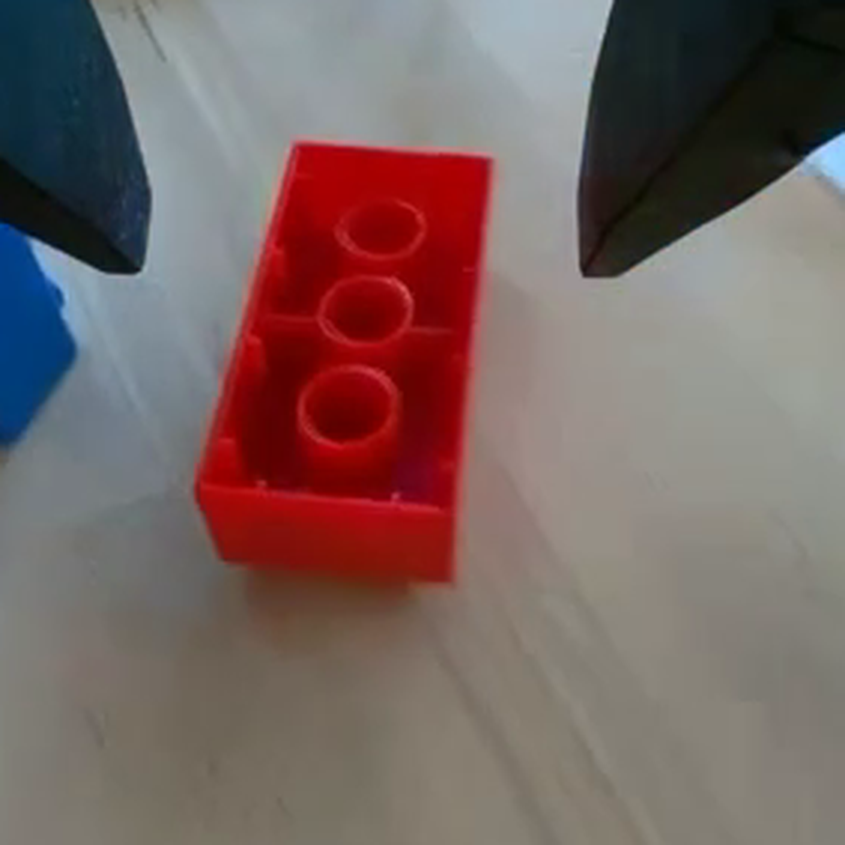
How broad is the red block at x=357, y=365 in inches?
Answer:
about 1.2 in
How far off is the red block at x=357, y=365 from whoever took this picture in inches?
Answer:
about 5.0 in
